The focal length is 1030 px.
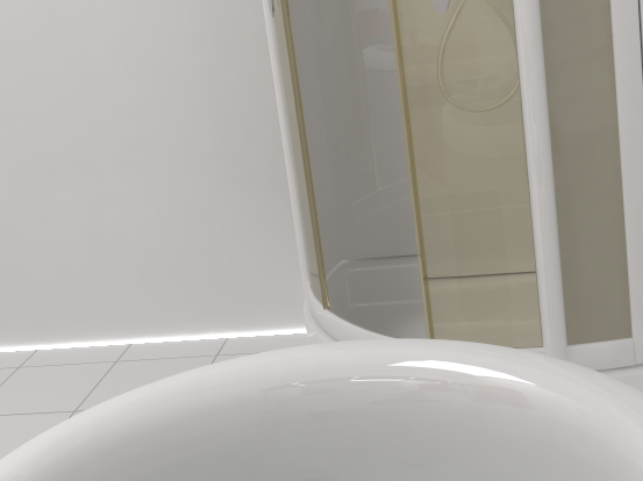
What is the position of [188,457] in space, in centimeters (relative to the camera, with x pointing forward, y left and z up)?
(151, 19, -31)

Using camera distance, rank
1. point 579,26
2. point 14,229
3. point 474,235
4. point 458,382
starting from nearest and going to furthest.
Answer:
point 458,382 → point 579,26 → point 474,235 → point 14,229

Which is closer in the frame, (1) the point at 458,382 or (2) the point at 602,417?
(2) the point at 602,417

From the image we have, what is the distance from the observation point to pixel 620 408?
1285mm

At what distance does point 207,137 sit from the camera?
3232 millimetres

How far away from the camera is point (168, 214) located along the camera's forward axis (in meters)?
3.34

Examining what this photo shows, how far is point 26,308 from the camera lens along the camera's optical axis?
3.53m

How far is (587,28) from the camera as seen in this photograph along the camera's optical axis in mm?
2074

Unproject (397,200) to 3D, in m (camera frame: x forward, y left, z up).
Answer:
(3.17, -0.23, 0.12)

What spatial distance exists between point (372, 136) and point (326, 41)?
0.32m

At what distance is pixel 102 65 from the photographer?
3.21 metres

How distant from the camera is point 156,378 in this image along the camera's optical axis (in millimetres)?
3199

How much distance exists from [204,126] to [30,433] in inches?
40.5

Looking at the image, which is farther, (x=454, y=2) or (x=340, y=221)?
(x=340, y=221)

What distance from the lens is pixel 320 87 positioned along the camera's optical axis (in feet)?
10.2

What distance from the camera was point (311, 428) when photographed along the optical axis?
1549 millimetres

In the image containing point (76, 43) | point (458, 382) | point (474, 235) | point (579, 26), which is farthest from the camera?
point (76, 43)

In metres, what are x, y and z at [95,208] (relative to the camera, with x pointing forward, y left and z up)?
(3.37, 0.73, 0.11)

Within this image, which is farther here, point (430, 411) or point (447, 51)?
point (447, 51)

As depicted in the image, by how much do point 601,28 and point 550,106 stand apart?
191mm

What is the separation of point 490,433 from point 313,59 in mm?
1813

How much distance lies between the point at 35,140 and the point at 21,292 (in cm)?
53

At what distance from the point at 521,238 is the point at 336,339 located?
652mm
